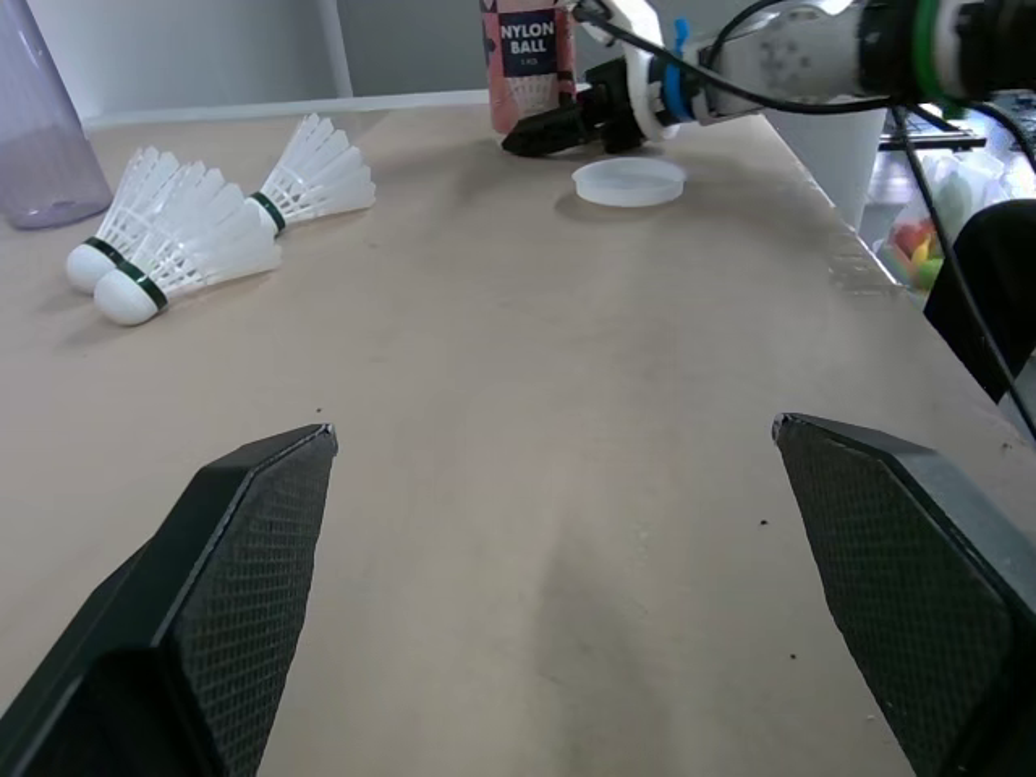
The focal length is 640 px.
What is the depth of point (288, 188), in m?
0.37
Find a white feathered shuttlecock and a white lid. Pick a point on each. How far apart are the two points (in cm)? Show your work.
White feathered shuttlecock: at (321, 174), depth ≈ 38.1 cm
White lid: at (632, 182), depth ≈ 39.8 cm
Offset in the image plane ≈ 19.0 cm
Depth offset = 39.8 - 38.1 = 1.7 cm
Total distance = √(offset in the image plane² + depth offset²) = √(19.0² + 1.7²) = 19.1 cm
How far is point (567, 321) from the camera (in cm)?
25.9
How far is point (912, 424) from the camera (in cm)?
18.8
